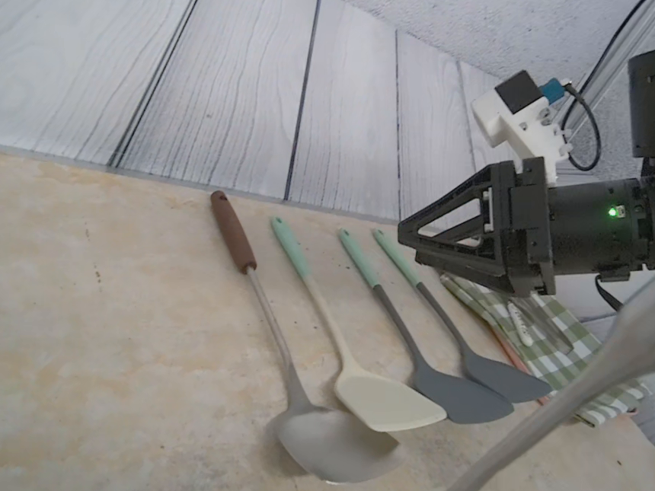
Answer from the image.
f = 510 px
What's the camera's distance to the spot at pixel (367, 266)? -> about 64.4 centimetres
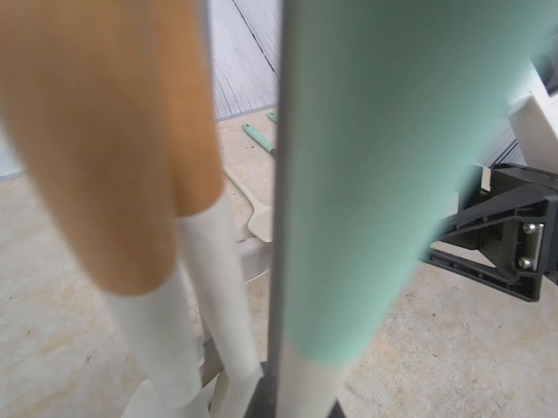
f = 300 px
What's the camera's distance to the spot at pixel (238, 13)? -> about 58.9 centimetres
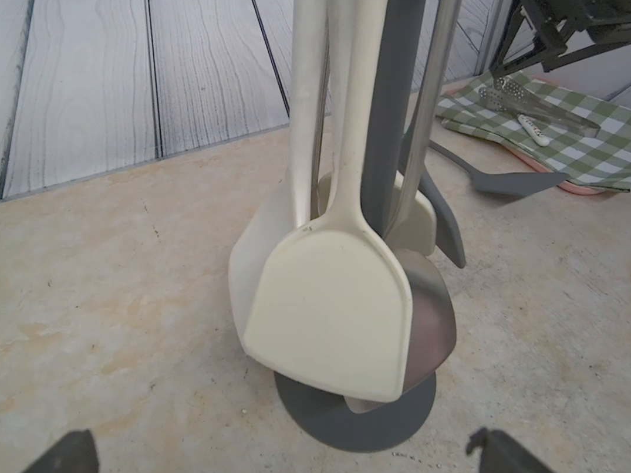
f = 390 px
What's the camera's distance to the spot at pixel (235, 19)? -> about 54.8 centimetres
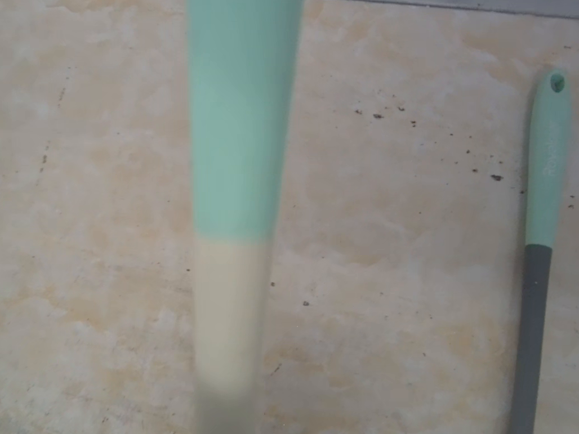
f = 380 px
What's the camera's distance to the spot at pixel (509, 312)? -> about 23.7 centimetres
